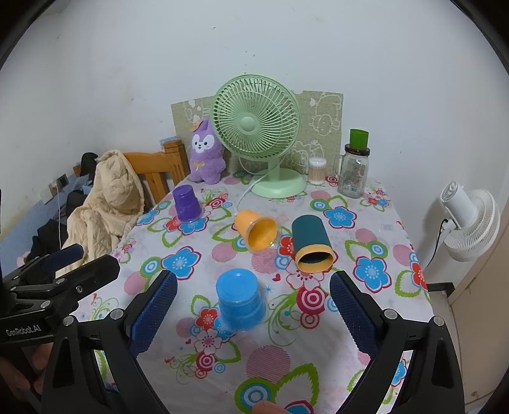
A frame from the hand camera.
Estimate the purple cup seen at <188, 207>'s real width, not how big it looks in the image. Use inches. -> 2.3 inches
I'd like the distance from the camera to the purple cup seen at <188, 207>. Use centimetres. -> 46.0 centimetres
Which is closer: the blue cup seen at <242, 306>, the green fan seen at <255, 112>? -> The blue cup
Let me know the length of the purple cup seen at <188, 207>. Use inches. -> 3.7 inches
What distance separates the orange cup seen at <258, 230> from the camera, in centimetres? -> 40.0 centimetres
